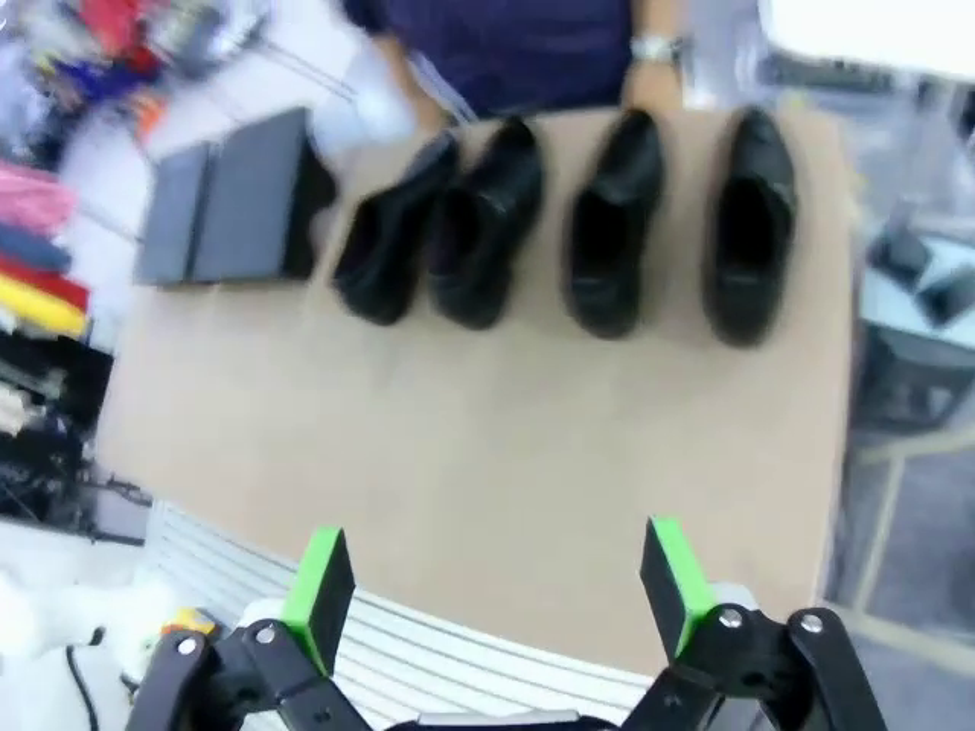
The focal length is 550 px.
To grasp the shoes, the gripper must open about 6.9 centimetres.
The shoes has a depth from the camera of 48.9 centimetres.
